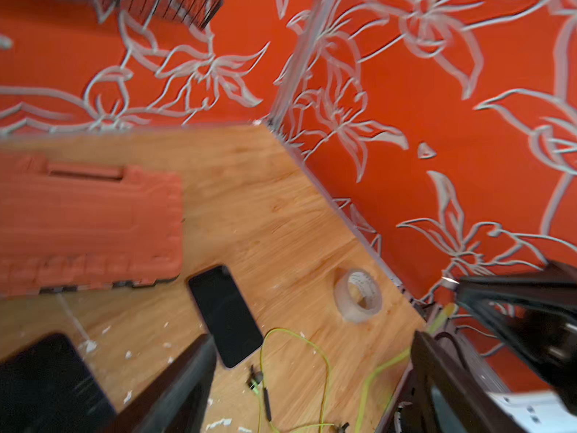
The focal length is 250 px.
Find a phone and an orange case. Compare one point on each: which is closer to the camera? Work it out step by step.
Phone: at (227, 316), depth ≈ 39.7 cm
Orange case: at (59, 226), depth ≈ 31.3 cm
Depths: 31.3 < 39.7
Closer: orange case
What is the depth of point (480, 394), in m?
0.066
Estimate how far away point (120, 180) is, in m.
0.389
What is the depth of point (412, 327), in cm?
57.8
